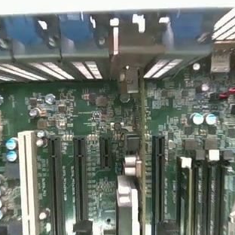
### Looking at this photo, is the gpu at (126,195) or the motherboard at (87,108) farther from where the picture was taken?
the motherboard

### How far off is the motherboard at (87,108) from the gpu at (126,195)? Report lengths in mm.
roughly 89 millimetres

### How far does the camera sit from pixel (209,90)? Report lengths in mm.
roughly 234 millimetres

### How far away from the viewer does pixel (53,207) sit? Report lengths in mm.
roughly 233 millimetres

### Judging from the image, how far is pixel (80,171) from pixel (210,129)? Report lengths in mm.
roughly 107 millimetres

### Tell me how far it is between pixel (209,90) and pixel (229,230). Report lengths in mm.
roughly 114 millimetres

